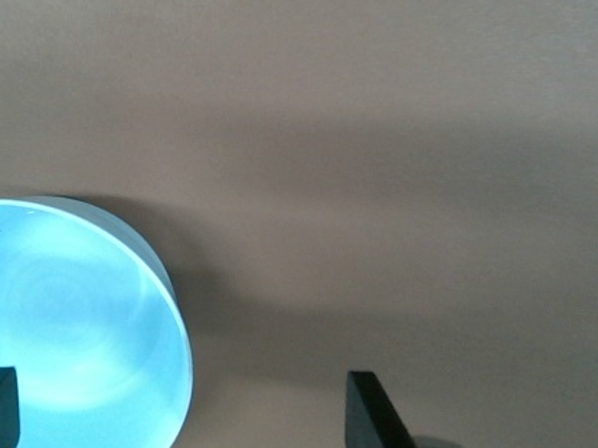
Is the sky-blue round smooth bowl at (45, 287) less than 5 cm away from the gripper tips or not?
Nope
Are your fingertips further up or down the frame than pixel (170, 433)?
Up
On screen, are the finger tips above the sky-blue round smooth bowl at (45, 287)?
Nope
